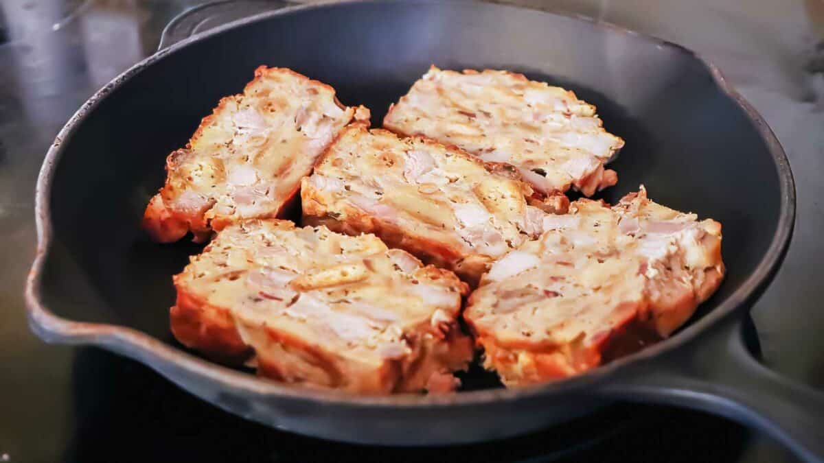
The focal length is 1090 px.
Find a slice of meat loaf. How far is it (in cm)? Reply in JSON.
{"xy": [322, 311], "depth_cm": 37.0}
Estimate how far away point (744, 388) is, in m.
0.309
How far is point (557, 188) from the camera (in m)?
0.447
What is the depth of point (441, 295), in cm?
37.9
